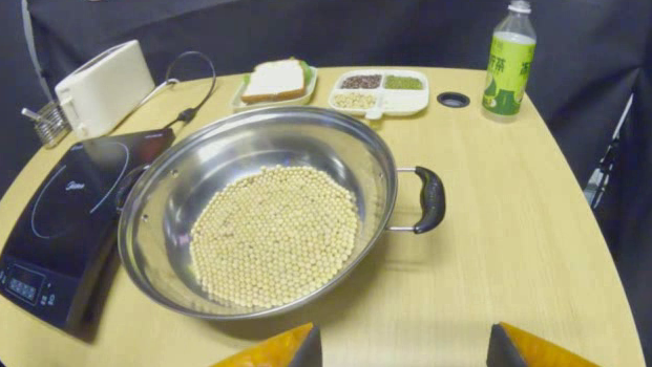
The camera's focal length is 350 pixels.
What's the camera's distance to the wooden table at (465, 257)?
Approx. 11.5 inches
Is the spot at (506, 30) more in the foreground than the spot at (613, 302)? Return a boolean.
False
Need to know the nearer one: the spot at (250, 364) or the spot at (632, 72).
The spot at (250, 364)
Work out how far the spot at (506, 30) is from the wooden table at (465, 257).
Approx. 13.5 inches
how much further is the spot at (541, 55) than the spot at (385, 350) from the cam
Approx. 15.8 inches
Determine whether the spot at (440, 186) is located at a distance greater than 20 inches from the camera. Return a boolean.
False
